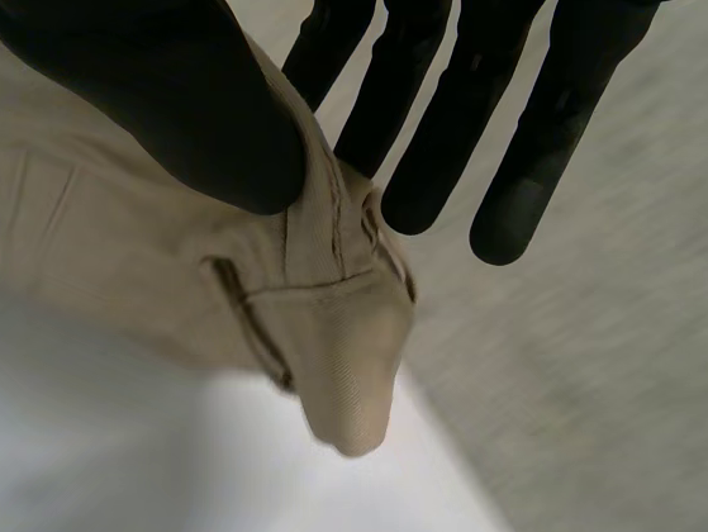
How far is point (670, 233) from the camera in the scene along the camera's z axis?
560mm

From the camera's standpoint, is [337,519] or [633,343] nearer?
[337,519]

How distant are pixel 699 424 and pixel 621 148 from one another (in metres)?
0.318

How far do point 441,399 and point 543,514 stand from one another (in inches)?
7.04

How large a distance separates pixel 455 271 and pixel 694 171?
0.959 ft

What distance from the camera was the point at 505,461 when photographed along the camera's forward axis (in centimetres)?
63.5

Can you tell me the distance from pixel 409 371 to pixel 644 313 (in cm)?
27.7

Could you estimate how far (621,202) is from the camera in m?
0.582

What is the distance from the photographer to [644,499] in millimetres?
568

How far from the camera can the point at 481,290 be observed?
2.139 feet

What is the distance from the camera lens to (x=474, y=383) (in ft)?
2.147

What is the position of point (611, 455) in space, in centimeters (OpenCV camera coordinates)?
(29.7, 21.9, 58.4)

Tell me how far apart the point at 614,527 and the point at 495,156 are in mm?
461

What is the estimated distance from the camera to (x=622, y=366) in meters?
0.579

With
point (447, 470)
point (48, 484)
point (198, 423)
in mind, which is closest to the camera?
point (48, 484)

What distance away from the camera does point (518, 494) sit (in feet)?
2.058

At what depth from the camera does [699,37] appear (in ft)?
1.805

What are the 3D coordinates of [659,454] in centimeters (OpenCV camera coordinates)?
(33.9, 20.9, 56.2)

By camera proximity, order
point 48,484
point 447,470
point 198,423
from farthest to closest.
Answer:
1. point 447,470
2. point 198,423
3. point 48,484

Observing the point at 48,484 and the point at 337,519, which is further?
the point at 337,519

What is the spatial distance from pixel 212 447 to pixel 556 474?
0.476 meters

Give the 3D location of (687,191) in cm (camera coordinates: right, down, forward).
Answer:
(37.1, -8.3, 55.4)
